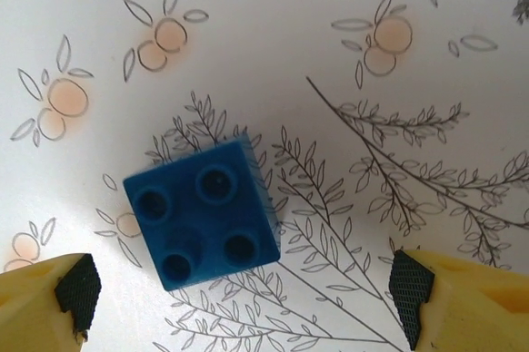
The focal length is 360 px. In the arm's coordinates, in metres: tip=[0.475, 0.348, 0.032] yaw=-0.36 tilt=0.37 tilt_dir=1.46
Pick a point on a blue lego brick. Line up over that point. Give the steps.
Blue lego brick: at (204, 213)
Spot straight below the gripper: (245, 268)
Error right in the picture ≈ -0.009 m
Error up in the picture ≈ 0.017 m
Picture right, in the arm's axes = (cos(yaw), sin(yaw)) = (cos(-0.36), sin(-0.36)) = (0.936, -0.352)
Picture up, in the arm's axes = (-sin(yaw), cos(yaw)) = (0.352, 0.936)
Move = error right * picture right + error up * picture up = -0.009 * (0.936, -0.352) + 0.017 * (0.352, 0.936) = (-0.002, 0.019) m
Goal = tip + move = (0.475, 0.348) + (-0.002, 0.019) = (0.473, 0.367) m
Length of the move = sqrt((-0.002)^2 + 0.019^2) = 0.019 m
Lined up to begin with (within 0.02 m)? 0.019 < 0.02, so yes
